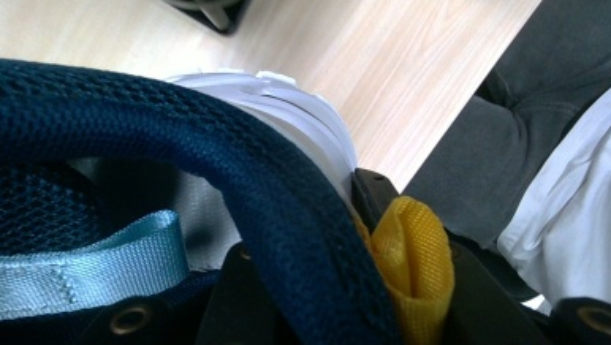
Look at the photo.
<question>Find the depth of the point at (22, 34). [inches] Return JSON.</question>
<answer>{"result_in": 12.6}</answer>
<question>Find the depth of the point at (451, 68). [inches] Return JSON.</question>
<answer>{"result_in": 14.1}</answer>
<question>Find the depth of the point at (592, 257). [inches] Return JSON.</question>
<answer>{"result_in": 15.3}</answer>
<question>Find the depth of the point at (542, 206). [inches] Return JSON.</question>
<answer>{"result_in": 17.4}</answer>
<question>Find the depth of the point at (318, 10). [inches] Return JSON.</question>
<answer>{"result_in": 13.3}</answer>
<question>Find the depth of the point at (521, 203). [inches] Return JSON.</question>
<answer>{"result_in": 17.9}</answer>
